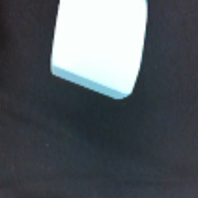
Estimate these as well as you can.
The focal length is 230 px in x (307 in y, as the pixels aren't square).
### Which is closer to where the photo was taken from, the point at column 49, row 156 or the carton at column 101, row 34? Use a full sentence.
Weighing the point at column 49, row 156 against the carton at column 101, row 34 for camera distance, the nearer is the carton at column 101, row 34.

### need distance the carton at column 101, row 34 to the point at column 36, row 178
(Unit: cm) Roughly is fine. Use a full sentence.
The distance from the carton at column 101, row 34 to the point at column 36, row 178 is 19 centimetres.

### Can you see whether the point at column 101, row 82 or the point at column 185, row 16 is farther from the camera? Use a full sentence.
Between the point at column 101, row 82 and the point at column 185, row 16, the one lying at greater depth is the point at column 185, row 16.

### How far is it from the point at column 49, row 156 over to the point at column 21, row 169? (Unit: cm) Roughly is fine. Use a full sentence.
The point at column 49, row 156 and the point at column 21, row 169 sit about 4 centimetres from each other.

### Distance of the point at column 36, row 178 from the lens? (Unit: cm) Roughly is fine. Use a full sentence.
The estimated depth of the point at column 36, row 178 from the camera is 27 centimetres.

